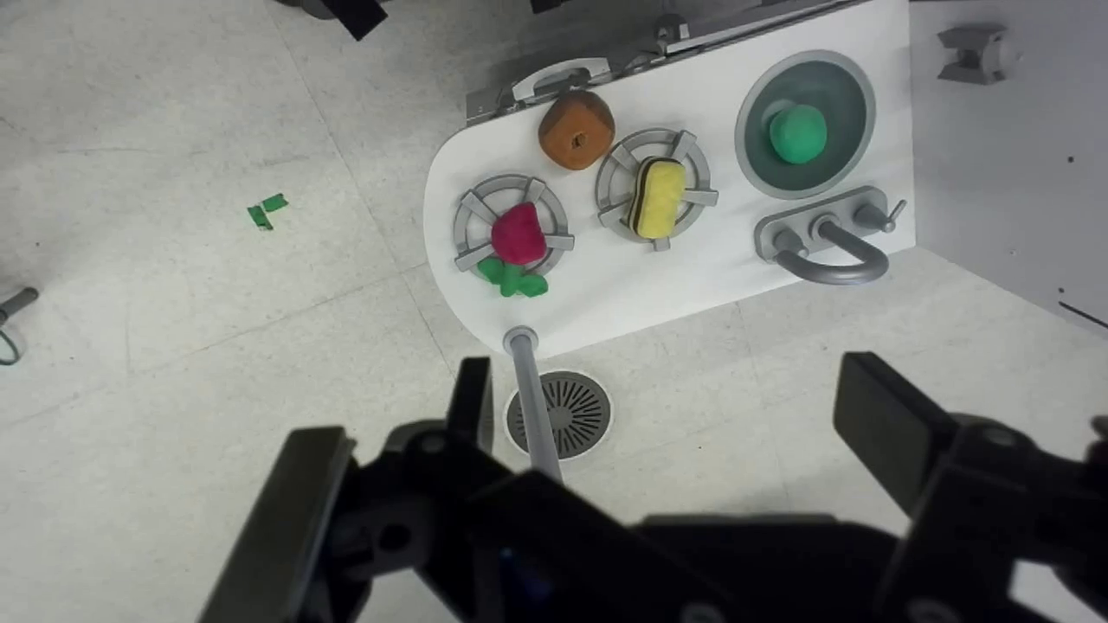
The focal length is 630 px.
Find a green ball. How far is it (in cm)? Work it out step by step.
Position in the image: (797, 133)
Edges: (798, 105), (798, 164)
Apparent span = 164 - 105 = 59 px
Actual span ≈ 6.5 cm
Distance from the camera = focal length · actual span / apparent span = 630 · 6.5 / 59 = 69.4 cm
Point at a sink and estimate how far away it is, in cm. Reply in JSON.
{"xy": [846, 113], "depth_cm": 72.1}
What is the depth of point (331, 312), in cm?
121.9
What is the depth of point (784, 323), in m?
1.358
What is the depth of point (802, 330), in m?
1.370
